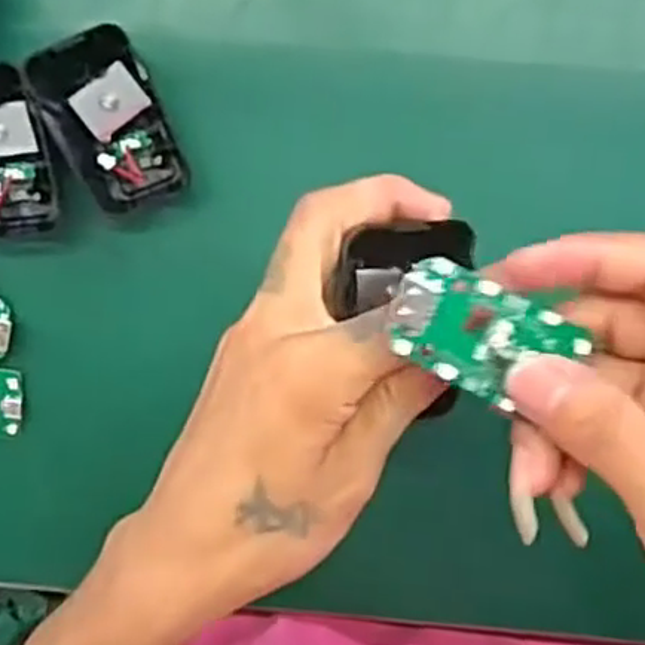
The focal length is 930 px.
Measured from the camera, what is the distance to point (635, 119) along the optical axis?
15.43 inches

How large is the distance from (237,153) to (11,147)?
91 millimetres

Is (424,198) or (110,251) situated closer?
(424,198)

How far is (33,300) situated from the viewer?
0.412m

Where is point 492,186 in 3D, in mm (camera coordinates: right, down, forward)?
(73, -58, 405)

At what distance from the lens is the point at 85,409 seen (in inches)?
16.51

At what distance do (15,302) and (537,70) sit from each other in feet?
0.795

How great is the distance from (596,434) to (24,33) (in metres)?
0.289

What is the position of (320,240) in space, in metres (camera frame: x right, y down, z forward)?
(-0.001, -0.025, 0.292)

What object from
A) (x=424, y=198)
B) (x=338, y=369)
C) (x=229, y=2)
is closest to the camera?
(x=338, y=369)

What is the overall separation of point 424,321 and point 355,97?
164mm

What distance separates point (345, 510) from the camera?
28.8 centimetres

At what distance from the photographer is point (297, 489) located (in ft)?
0.908

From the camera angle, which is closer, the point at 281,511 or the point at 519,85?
the point at 281,511

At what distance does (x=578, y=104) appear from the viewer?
393mm

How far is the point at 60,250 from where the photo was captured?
40.7 centimetres

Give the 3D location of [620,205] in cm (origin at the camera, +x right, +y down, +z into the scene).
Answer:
(12.8, -5.0, 40.0)

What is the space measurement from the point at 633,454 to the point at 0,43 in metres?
0.304

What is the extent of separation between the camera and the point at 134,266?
410 millimetres

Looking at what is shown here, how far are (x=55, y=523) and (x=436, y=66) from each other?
0.261 m

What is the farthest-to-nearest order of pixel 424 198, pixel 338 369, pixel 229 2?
pixel 229 2
pixel 424 198
pixel 338 369

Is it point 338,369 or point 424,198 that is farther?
point 424,198

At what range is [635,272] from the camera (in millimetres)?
256
